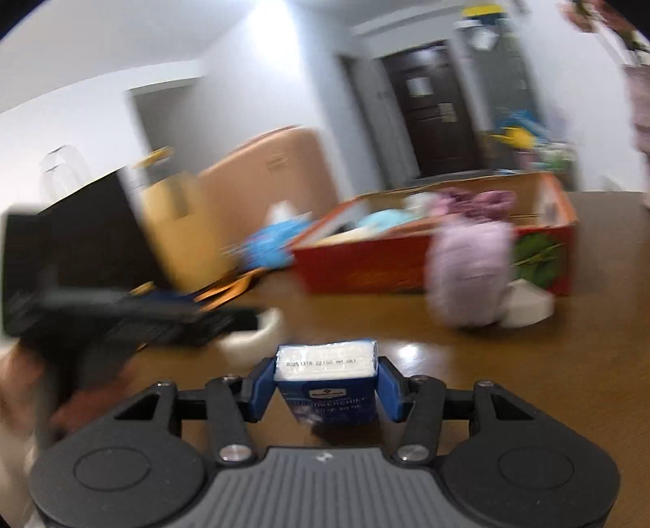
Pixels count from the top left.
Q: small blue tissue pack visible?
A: Yes.
